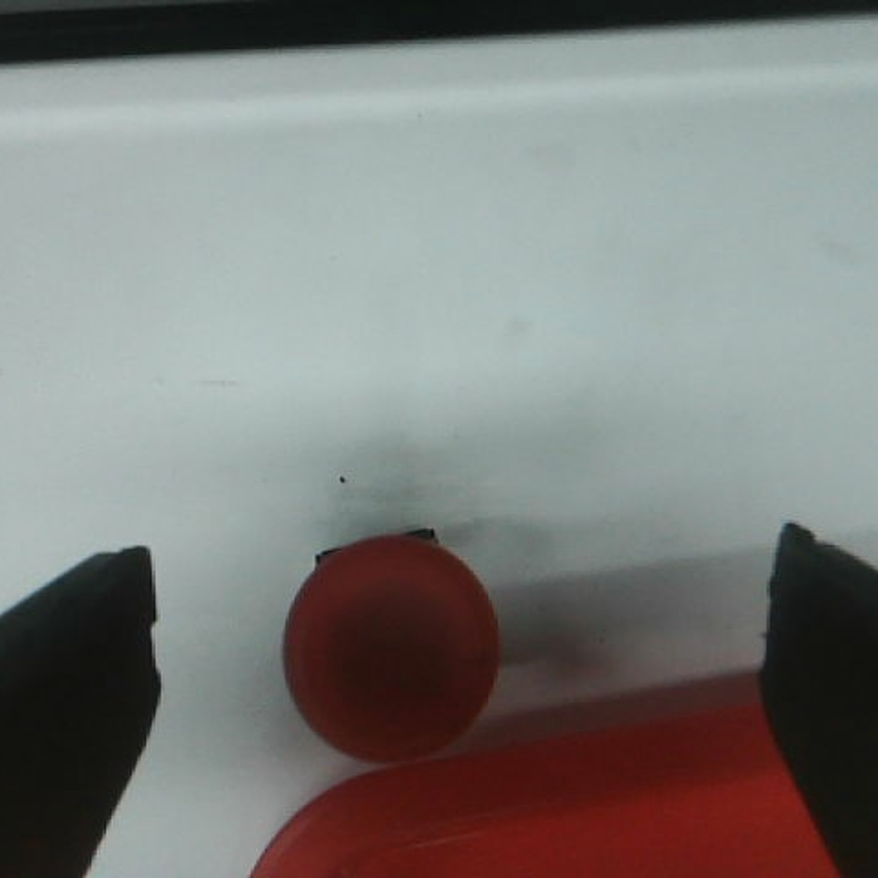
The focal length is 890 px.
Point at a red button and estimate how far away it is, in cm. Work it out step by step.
Pixel: (392, 635)
Endpoints: (391, 536), (391, 760)
Apparent size = 760 - 536 = 224 px
Physical size ≈ 3.8 cm
Distance = focal length × physical size / apparent size = 890 × 3.8 / 224 = 15.1 cm
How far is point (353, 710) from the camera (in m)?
0.154
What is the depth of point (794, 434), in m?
0.250
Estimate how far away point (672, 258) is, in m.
0.256
